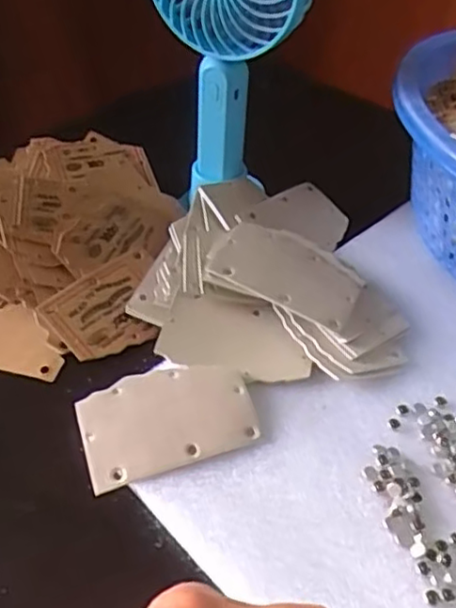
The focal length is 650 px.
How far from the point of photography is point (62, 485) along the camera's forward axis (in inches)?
12.59

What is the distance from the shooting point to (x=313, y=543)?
29.7 cm

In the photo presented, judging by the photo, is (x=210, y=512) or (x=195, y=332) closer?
(x=210, y=512)

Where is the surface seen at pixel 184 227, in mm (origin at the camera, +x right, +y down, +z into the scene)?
(-27, -48, 412)

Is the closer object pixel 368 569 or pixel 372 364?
pixel 368 569

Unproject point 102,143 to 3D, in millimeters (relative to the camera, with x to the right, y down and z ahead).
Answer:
(-89, -114, 459)

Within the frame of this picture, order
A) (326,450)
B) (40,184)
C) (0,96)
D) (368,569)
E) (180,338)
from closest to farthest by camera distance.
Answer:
1. (368,569)
2. (326,450)
3. (180,338)
4. (40,184)
5. (0,96)

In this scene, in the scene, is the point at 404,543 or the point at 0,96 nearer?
the point at 404,543

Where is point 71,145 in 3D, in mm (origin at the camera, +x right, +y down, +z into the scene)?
(-109, -111, 454)

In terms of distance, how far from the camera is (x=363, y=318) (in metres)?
0.37

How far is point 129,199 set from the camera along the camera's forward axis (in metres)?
0.43

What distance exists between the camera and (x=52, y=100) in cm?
95.8

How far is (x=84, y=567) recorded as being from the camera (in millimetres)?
295

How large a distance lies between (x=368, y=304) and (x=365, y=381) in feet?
0.16

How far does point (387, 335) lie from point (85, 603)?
0.21 meters

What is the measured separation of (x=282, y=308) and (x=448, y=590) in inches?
6.19

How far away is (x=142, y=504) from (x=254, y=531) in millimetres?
53

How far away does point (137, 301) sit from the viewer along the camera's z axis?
1.272 feet

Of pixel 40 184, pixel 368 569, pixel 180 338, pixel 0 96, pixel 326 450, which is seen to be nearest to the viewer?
pixel 368 569

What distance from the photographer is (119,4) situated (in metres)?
0.96

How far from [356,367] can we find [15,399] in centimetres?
18.4

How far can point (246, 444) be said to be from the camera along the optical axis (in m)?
0.33

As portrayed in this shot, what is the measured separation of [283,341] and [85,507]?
5.27 inches
